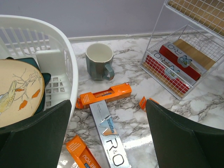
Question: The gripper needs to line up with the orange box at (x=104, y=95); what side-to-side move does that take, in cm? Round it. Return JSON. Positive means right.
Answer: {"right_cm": -2}

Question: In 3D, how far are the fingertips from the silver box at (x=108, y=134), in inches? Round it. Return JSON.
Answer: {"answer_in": 9}

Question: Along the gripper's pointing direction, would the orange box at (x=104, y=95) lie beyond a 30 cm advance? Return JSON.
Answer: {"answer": false}

